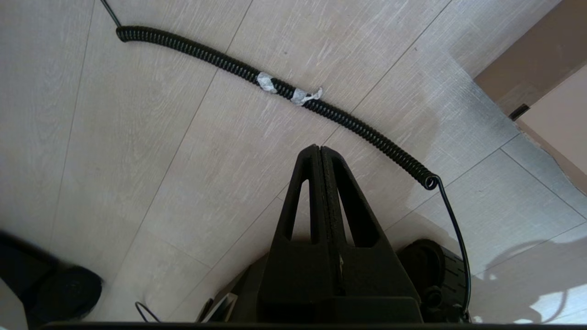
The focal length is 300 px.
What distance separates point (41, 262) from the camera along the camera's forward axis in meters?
0.92

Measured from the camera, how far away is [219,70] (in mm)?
453

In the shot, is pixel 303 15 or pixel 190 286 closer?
pixel 303 15

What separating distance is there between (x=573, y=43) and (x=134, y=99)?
59.2 cm

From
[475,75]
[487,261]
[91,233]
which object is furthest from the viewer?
[91,233]

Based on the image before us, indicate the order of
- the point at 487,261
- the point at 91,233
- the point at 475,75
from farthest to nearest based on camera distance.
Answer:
the point at 91,233
the point at 487,261
the point at 475,75

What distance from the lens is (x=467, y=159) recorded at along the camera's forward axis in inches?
17.22

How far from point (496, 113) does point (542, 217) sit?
0.20m

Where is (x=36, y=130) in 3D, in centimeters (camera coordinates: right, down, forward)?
(-54.5, -8.0, 62.4)

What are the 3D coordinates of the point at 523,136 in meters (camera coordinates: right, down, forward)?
(0.313, -0.042, 0.400)

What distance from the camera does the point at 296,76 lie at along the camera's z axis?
0.43 metres

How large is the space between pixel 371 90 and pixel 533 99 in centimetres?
18.6

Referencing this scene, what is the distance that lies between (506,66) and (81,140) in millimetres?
735

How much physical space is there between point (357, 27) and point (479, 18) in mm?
138

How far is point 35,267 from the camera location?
905 millimetres

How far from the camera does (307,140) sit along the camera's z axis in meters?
0.48

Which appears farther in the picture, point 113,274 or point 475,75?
point 113,274

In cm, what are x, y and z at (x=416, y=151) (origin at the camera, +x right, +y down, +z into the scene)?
(18.6, -2.6, 44.9)

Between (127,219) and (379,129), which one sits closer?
(379,129)

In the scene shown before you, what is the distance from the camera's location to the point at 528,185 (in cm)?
43.7

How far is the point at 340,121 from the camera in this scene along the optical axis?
1.420ft

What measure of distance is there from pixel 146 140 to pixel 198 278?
41.3 cm

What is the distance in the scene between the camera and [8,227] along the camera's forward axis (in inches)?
34.72
